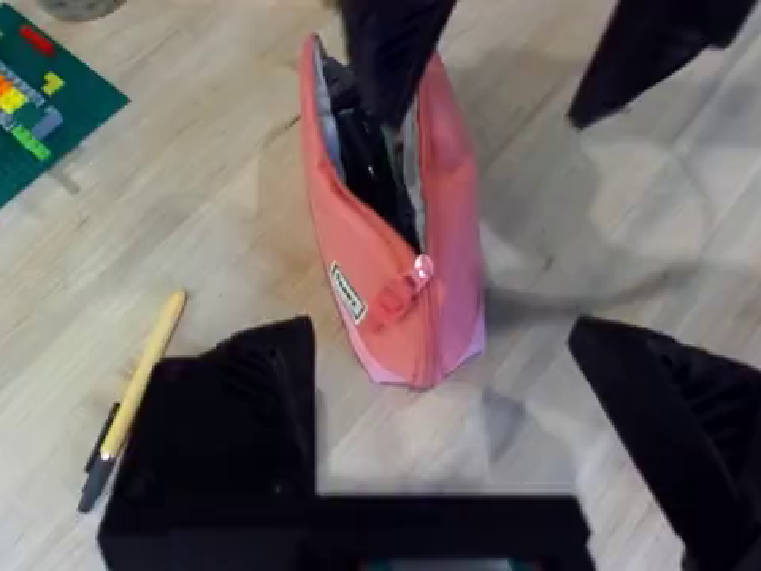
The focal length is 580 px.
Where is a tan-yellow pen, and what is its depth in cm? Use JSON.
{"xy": [100, 460], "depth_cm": 34.2}
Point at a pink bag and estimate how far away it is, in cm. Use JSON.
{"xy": [406, 292], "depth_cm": 28.9}
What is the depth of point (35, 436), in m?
0.357
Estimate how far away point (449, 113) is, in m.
0.358
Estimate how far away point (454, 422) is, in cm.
35.2
